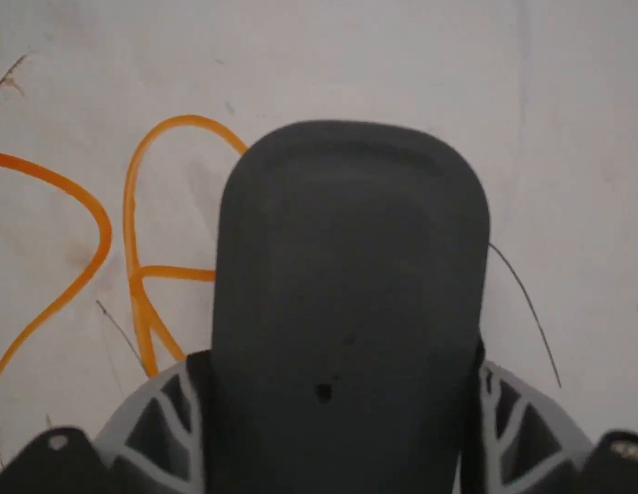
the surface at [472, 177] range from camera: 9.7 cm.
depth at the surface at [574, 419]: 11.9 cm.
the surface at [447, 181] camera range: 9.6 cm.
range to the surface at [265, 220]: 9.8 cm.
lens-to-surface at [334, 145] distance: 9.6 cm.
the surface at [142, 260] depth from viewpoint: 12.1 cm.
